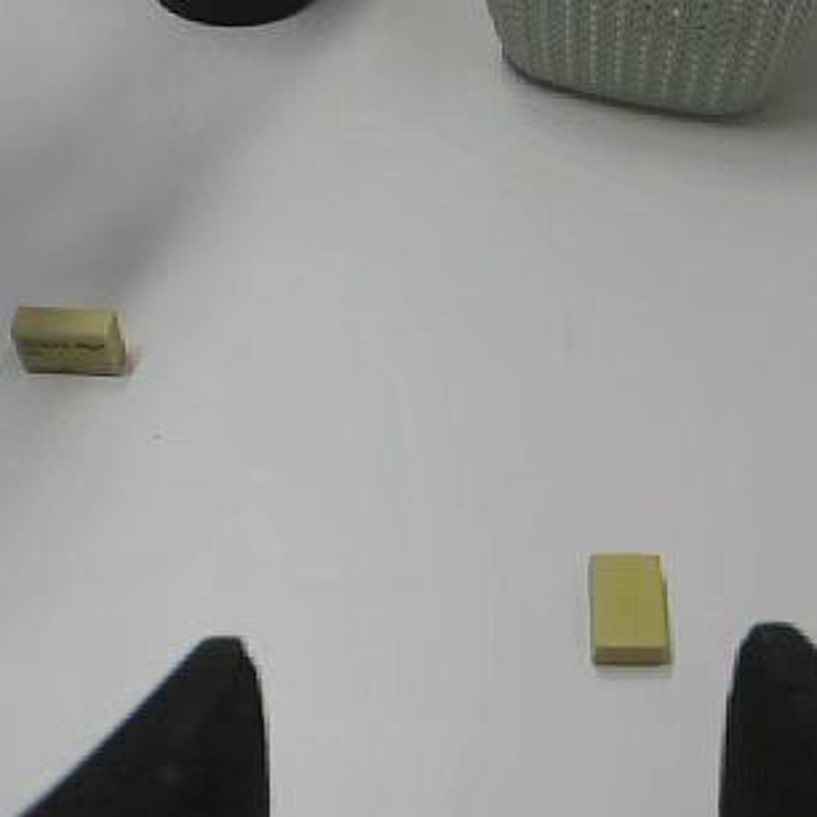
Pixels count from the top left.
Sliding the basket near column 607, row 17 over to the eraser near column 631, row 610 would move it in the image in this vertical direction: down.
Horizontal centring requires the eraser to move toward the left.
